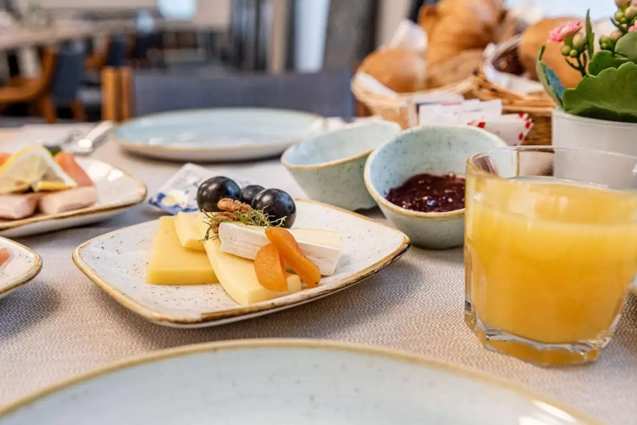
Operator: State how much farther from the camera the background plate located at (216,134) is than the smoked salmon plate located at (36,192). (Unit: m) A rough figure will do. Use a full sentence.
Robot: Subtracting the depth of the smoked salmon plate located at (36,192) from that of the background plate located at (216,134) gives 0.25 m.
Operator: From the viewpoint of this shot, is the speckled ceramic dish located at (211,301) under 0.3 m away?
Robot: no
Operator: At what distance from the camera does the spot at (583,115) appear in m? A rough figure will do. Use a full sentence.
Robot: The spot at (583,115) appears at a camera distance of 0.47 m.
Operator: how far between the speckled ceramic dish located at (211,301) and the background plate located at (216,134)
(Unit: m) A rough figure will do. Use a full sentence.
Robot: Measured in 3D, the distance from the speckled ceramic dish located at (211,301) to the background plate located at (216,134) is 0.43 m.
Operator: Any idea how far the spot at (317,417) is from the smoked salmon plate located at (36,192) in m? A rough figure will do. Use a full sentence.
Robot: The straight-line distance between the spot at (317,417) and the smoked salmon plate located at (36,192) is 0.33 m.
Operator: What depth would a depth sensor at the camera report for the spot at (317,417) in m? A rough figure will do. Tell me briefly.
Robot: The spot at (317,417) sits 0.32 m from the camera.
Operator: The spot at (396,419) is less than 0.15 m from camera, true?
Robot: no
